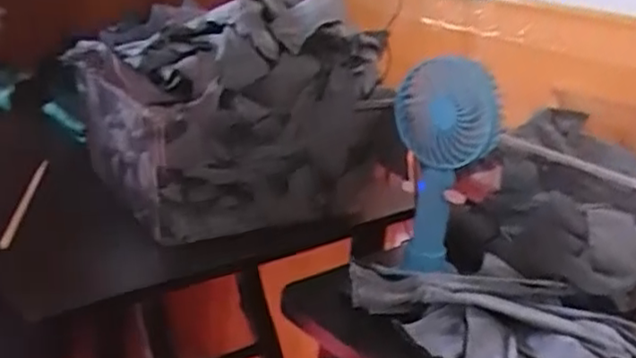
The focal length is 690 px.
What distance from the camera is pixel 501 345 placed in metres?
0.563

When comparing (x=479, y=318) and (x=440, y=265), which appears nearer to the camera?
(x=479, y=318)

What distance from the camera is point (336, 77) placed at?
0.697 m

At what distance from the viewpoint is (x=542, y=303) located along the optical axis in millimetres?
634

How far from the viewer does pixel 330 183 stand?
774 millimetres

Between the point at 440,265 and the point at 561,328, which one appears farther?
the point at 440,265

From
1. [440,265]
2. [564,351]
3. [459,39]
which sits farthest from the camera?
[459,39]

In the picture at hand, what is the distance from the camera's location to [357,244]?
82.3 centimetres

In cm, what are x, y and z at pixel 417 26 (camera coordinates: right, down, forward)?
(14.9, -22.8, 102.6)

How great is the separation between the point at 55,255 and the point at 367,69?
450 mm

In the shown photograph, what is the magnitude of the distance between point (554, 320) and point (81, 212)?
548mm

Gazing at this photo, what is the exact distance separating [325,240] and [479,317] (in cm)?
24.6

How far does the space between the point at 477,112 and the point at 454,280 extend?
15.3cm

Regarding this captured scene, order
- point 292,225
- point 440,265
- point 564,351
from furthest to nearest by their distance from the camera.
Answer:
point 292,225 > point 440,265 > point 564,351

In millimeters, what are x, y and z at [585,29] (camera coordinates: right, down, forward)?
(357, -199, 911)

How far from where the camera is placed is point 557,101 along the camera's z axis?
3.168 ft

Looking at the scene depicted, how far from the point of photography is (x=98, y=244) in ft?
2.765

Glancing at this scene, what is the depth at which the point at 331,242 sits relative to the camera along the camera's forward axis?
0.785 metres

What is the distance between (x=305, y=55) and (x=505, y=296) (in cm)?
30.3

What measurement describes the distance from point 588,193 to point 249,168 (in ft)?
1.443

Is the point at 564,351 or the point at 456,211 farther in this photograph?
the point at 456,211

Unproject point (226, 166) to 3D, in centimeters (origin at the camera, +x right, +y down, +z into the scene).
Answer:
(-9.2, -1.3, 70.0)

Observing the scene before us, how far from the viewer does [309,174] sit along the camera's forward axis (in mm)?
752
